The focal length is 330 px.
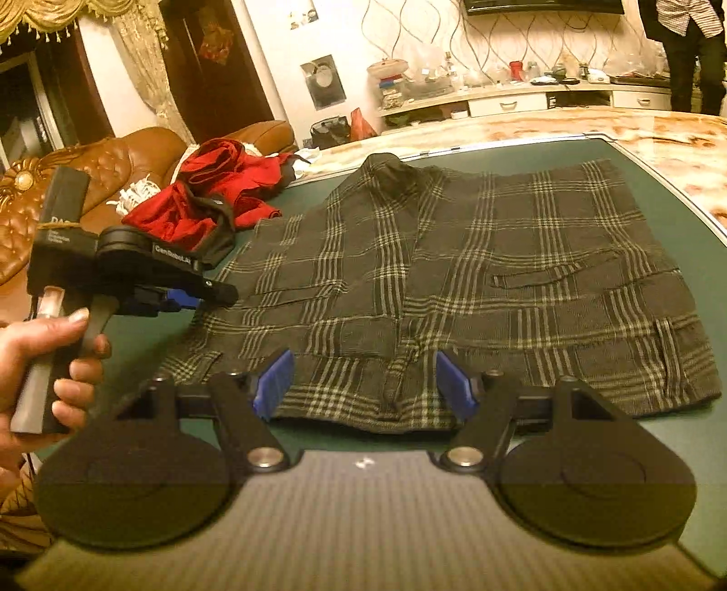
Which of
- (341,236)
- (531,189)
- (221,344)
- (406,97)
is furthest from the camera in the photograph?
(406,97)

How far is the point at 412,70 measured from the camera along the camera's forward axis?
1.948 meters

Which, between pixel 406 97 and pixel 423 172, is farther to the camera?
pixel 406 97

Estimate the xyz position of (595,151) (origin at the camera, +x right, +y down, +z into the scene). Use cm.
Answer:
(31.5, -17.6, 36.2)

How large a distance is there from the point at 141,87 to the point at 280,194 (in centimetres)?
292.5

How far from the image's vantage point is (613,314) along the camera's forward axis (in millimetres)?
150

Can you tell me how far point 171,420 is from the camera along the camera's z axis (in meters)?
0.064

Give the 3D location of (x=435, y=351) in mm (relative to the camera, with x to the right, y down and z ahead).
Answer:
(35, 38, 167)

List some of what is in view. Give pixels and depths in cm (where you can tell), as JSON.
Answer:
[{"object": "green table", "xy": [700, 448]}, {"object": "brown sofa", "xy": [96, 182], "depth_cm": 126.4}]

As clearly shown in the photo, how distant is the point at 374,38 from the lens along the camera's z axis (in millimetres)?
1895

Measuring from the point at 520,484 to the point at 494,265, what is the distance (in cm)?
19.1

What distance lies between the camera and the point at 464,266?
22.4cm

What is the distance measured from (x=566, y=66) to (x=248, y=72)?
8.049ft

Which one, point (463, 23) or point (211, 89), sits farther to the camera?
point (211, 89)

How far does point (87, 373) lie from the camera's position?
0.544 feet

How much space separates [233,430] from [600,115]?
0.809m

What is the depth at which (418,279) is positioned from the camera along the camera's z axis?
22.7 cm

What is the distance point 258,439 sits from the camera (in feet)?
0.197
